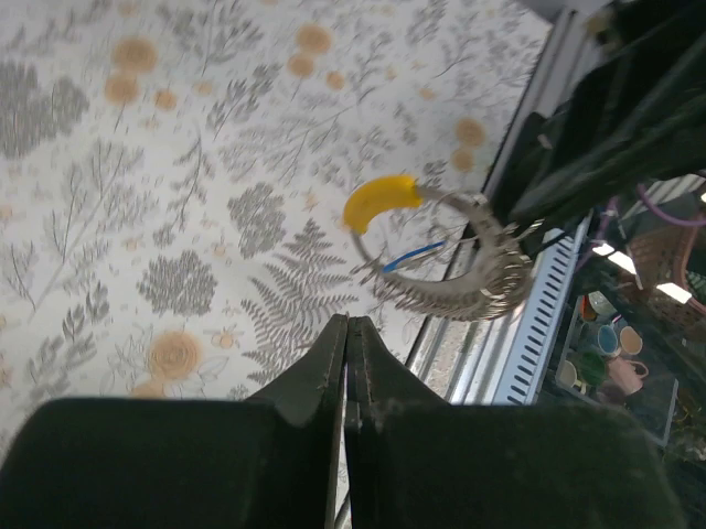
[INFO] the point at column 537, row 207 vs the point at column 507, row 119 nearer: point at column 537, row 207
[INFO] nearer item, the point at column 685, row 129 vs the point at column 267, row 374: point at column 685, row 129
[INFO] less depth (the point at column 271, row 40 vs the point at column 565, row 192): point at column 565, row 192
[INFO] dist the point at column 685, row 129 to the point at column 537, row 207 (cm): 5
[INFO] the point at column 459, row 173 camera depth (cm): 47
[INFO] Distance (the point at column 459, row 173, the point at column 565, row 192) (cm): 34
